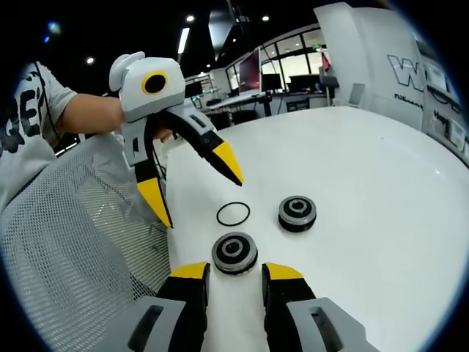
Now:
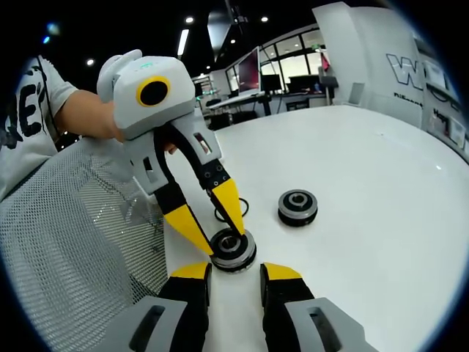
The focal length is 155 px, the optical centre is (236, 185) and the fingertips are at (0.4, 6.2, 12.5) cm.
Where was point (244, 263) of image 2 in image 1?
[246, 267]
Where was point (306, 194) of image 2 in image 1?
[306, 201]
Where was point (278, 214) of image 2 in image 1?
[278, 220]
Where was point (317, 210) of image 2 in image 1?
[316, 216]
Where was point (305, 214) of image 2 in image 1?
[305, 220]
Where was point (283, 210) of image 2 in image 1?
[284, 216]
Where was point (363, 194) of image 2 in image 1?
[361, 199]
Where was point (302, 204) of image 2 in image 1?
[301, 211]
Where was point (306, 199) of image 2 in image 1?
[306, 206]
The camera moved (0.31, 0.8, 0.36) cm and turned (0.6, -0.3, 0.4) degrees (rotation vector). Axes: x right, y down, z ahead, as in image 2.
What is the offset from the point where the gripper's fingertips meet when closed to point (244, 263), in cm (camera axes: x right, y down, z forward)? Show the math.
Same point in image 1: (246, 267)
Lens distortion: small
Corrected for the turn = (246, 267) rotated by (-0.6, 0.3, -0.4) degrees = (247, 269)
Shift in y = 269 − 263 = 6 px, too small to triangulate
Estimated depth ≈ 11.6 cm
Right of the camera ≈ 0.7 cm
Down from the camera ≈ 6.4 cm
From the fingertips = (right, down, depth) − fingertips = (0.7, 6.4, 11.6) − (0.4, 6.2, 12.5) = (0.3, 0.2, -0.9) cm
Between the fingers? yes
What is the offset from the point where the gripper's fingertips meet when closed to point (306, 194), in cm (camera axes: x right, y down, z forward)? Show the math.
Same point in image 1: (306, 201)
Lens distortion: small
Corrected for the turn = (306, 201) rotated by (-0.6, 0.3, -0.4) degrees = (307, 202)
Shift in y = 202 − 194 = 8 px, too small to triangulate
Estimated depth ≈ 15.6 cm
Right of the camera ≈ 7.6 cm
Down from the camera ≈ 0.9 cm
From the fingertips = (right, down, depth) − fingertips = (7.6, 0.9, 15.6) − (0.4, 6.2, 12.5) = (7.2, -5.3, 3.1) cm
Between the fingers? no
